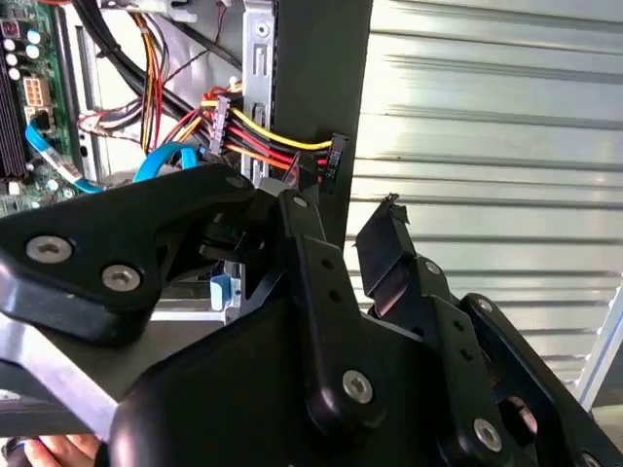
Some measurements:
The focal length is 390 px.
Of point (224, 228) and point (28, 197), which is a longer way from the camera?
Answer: point (28, 197)
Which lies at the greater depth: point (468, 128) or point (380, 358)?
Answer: point (468, 128)
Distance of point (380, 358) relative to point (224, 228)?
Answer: 0.053 m
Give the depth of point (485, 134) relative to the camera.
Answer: 0.360 m
